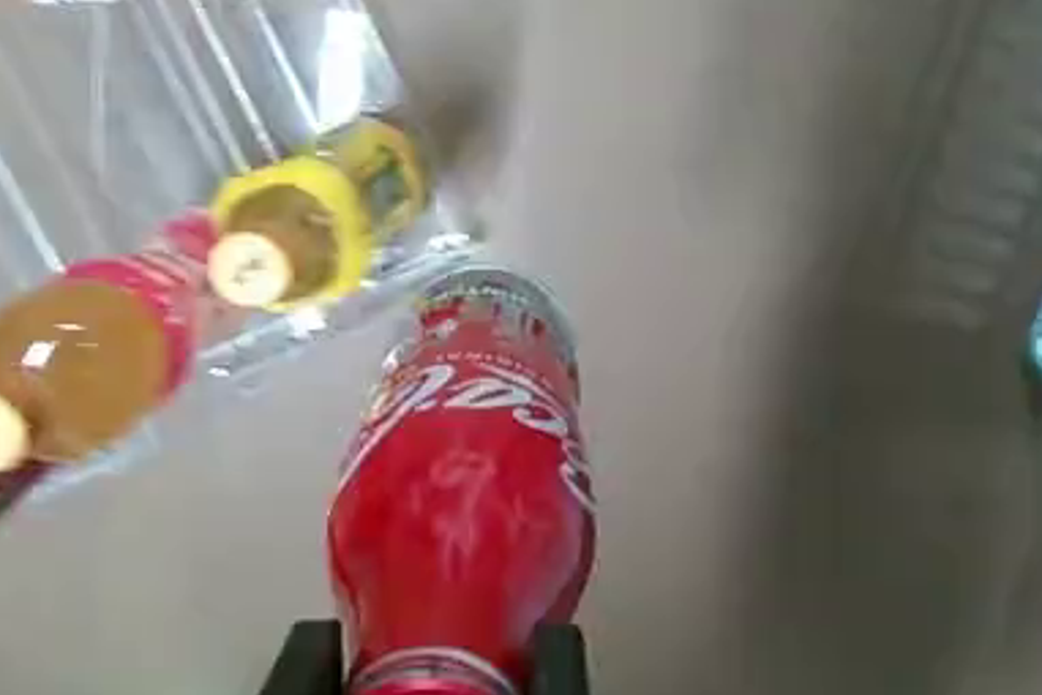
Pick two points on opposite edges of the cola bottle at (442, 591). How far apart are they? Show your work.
Real span ≈ 4.2 cm
Edges: (336, 591), (581, 593)
Span in pixels = √((581 - 336)² + (593 - 591)²) = 245 px
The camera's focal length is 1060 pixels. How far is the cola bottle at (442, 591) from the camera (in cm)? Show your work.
Distance = focal length · real span / span in pixels = 1060 · 4.2 / 245 = 18.2 cm
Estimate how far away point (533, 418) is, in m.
0.205
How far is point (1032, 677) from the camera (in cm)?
65.8
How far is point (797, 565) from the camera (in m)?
0.651
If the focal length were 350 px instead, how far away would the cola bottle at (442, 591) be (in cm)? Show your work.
Distance = focal length · real span / span in pixels = 350 · 4.2 / 245 = 6.0 cm
